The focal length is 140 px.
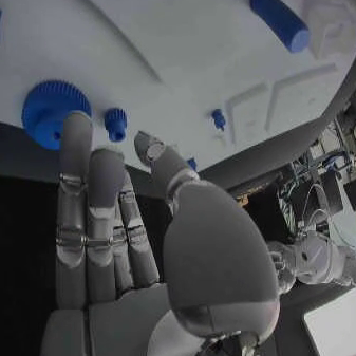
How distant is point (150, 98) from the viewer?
0.127m

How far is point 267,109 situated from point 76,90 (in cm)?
22.5

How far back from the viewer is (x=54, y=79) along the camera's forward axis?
2.81 inches

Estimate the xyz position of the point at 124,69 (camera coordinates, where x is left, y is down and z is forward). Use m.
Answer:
(0.037, -0.068, 0.093)

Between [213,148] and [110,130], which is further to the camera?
[213,148]

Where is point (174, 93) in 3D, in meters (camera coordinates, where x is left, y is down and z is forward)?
(0.003, -0.065, 0.130)

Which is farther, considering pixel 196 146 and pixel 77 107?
pixel 196 146

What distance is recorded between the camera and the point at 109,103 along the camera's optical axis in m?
0.113

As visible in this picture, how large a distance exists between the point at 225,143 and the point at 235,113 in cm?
8.3

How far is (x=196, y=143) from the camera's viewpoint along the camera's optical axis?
225mm

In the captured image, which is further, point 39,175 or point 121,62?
point 39,175

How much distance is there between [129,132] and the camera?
156 mm

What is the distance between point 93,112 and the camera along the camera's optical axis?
113 millimetres

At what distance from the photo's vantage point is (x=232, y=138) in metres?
0.241

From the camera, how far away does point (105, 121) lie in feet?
0.395

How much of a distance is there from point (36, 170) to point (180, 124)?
21.1 centimetres
